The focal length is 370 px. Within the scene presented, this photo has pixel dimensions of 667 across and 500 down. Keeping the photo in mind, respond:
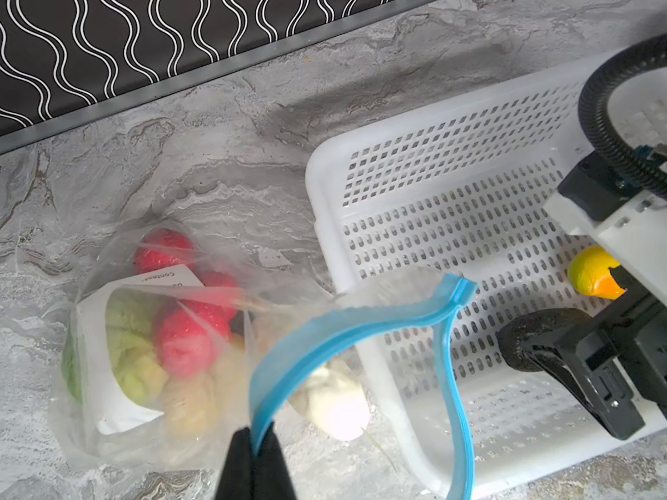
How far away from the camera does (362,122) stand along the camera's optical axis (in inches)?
17.75

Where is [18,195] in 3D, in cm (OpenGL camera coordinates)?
(-34.8, 5.7, -35.1)

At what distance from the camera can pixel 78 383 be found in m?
0.26

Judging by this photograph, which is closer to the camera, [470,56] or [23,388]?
[23,388]

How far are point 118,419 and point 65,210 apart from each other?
23.1cm

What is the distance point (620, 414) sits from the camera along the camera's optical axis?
270 mm

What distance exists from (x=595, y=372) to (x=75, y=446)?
0.41 meters

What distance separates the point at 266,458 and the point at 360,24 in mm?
546

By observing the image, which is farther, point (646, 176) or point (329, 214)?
point (329, 214)

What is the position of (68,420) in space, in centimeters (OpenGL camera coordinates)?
(-25.0, -15.2, -31.4)

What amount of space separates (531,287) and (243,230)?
0.987 ft

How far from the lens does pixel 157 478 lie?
32.1 centimetres

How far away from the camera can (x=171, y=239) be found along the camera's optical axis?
1.109 feet

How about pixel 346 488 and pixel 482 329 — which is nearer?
pixel 346 488

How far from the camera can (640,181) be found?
0.23 m

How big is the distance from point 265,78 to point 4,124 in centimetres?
32.1

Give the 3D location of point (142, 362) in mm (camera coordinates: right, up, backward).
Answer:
(-148, -81, -267)

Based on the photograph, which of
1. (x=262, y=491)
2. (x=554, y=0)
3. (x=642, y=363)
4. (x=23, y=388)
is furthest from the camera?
(x=554, y=0)

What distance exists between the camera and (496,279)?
424 mm

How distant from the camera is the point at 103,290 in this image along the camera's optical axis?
0.28m

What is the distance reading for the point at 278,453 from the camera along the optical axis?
0.272 ft

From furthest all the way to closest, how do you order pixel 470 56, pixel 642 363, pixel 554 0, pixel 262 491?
pixel 554 0
pixel 470 56
pixel 642 363
pixel 262 491

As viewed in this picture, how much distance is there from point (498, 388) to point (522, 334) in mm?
59
